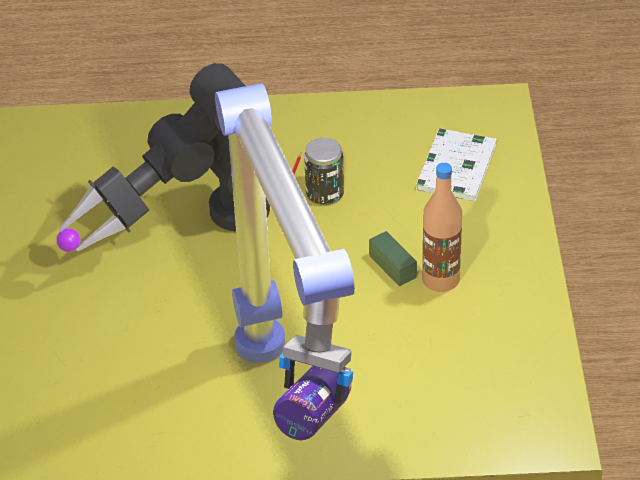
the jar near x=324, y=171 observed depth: 11.7 ft
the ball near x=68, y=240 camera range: 11.2 ft
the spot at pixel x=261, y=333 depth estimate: 10.9 ft
